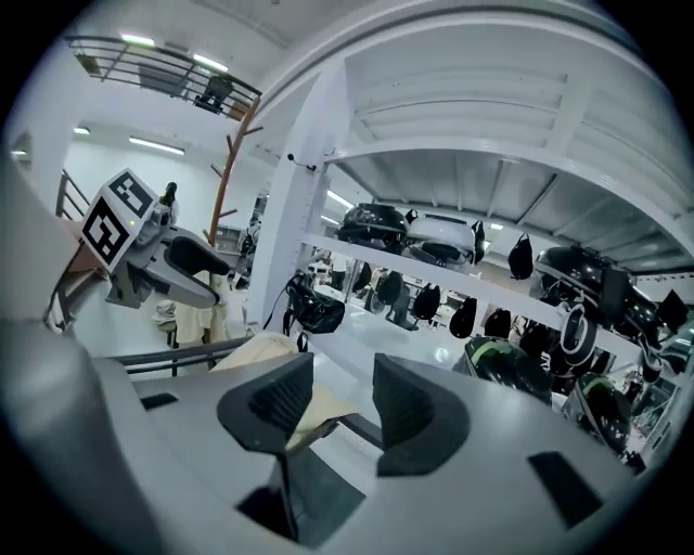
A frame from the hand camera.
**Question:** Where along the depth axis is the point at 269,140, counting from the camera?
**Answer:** 189.0 cm

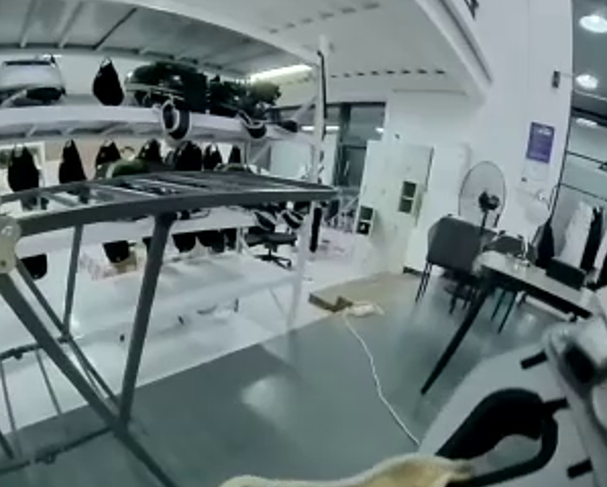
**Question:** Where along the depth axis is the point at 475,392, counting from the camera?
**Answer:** 17.1 cm

